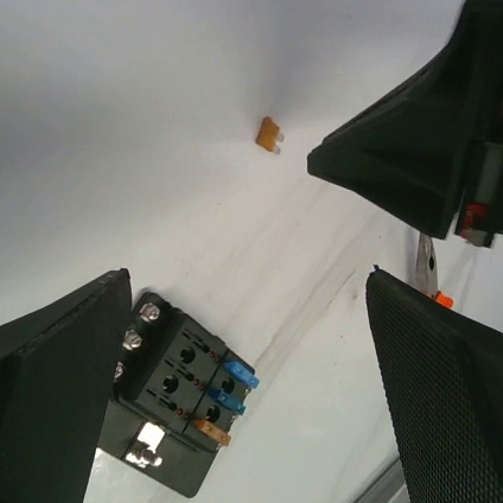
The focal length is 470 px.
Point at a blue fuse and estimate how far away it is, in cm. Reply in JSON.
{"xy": [233, 367], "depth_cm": 22.2}
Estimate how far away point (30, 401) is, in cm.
8.5
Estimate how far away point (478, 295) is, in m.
0.44
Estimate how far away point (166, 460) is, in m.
0.22
